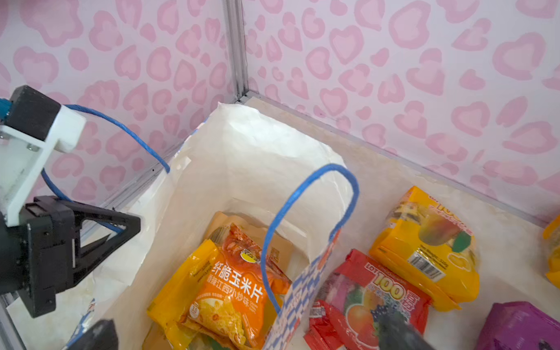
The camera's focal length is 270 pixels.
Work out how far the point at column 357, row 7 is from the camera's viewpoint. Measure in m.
Close to 0.540m.
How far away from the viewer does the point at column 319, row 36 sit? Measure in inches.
The depth is 24.2in.
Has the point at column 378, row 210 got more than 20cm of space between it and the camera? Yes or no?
Yes.
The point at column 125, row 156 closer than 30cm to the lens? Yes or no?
No.
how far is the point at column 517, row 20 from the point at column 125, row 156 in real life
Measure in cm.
Approximately 74.4cm.
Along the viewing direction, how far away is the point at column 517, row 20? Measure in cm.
I'd estimate 43.6cm.
